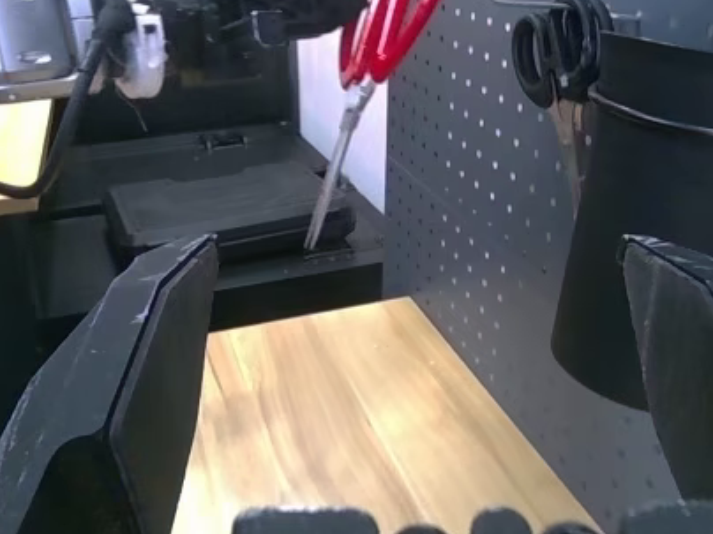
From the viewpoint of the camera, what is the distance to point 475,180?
520 millimetres

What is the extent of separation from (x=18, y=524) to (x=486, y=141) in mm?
461

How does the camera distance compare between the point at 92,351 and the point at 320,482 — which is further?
the point at 320,482

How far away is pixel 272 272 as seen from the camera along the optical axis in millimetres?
947

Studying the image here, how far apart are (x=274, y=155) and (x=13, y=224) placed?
66.4cm

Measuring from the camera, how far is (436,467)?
0.482 m

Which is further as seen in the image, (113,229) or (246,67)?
(113,229)

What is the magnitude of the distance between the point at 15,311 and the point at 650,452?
1.804 ft

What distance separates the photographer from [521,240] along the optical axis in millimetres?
471

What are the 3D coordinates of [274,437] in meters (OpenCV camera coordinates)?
(-0.058, 0.121, 0.504)

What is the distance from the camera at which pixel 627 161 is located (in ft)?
0.708

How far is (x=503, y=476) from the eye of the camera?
1.552 ft

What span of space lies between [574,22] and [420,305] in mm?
349

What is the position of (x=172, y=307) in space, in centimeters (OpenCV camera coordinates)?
(-2.7, 0.6, 10.2)

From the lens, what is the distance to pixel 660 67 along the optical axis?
0.654 feet

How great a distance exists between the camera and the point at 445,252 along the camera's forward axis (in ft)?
1.928

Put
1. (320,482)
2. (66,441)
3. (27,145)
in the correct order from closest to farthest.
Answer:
(66,441)
(320,482)
(27,145)

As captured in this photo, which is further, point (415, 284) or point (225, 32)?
point (415, 284)

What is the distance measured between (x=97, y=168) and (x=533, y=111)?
962 mm

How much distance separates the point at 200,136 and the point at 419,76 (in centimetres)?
84.2

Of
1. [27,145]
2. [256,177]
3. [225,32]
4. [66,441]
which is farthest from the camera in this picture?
[256,177]

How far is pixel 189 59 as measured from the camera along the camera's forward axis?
1.071 ft

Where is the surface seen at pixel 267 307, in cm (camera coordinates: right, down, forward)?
(-11.8, 5.2, 94.2)
